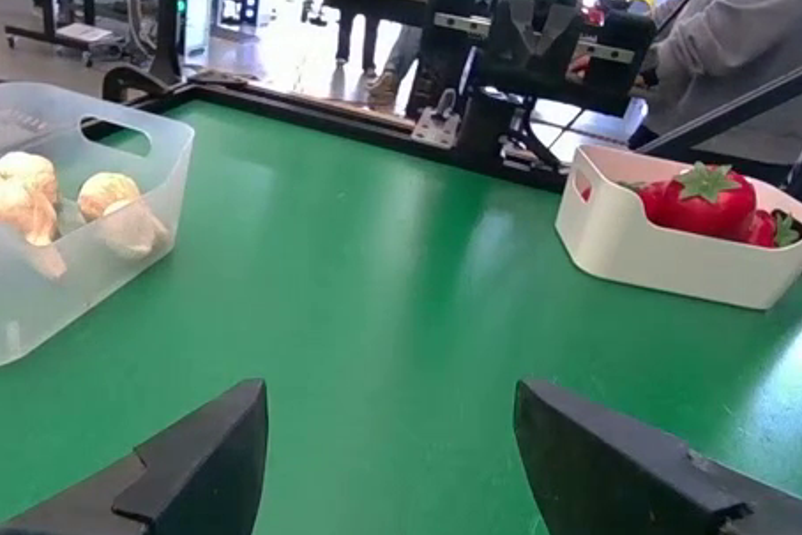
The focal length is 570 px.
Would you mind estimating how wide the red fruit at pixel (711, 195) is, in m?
About 0.068m.

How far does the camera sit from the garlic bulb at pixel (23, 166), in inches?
Close to 14.3in.

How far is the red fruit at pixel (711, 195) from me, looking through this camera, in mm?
It's about 460mm away.

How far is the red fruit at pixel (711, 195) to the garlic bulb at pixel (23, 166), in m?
About 0.513m, straight-line.

